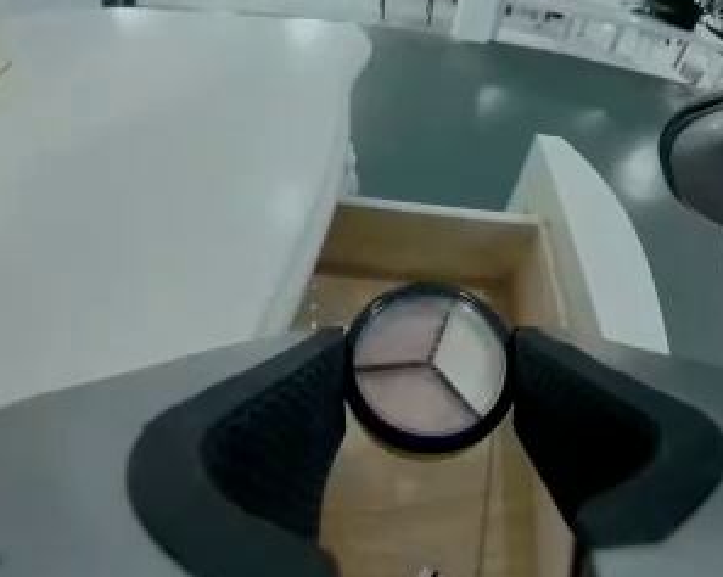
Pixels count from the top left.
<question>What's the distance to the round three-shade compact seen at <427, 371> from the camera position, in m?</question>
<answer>0.103</answer>
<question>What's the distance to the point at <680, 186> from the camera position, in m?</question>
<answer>0.060</answer>
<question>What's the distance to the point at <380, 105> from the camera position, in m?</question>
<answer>1.584</answer>
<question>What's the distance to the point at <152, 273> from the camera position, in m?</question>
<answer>0.149</answer>
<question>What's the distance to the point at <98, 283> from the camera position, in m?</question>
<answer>0.145</answer>
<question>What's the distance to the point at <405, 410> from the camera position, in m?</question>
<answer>0.100</answer>
